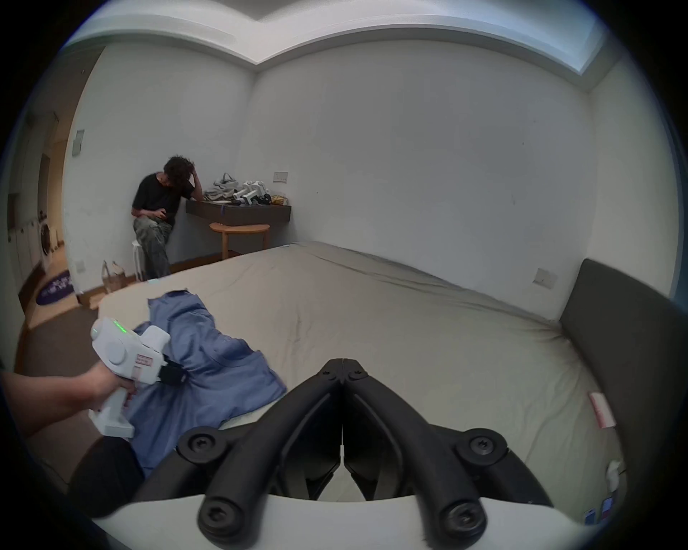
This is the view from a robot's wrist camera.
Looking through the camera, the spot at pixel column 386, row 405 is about 6.6 cm away.
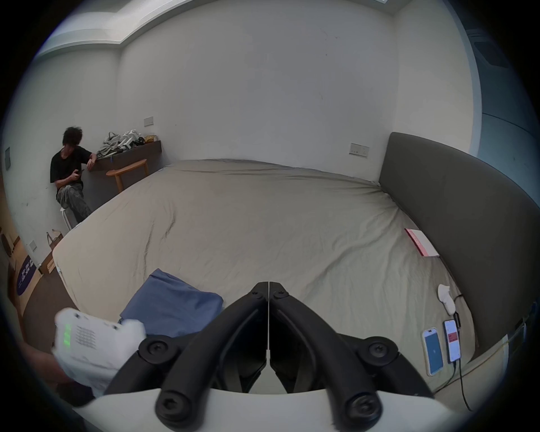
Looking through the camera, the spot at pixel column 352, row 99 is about 95.4 cm away.
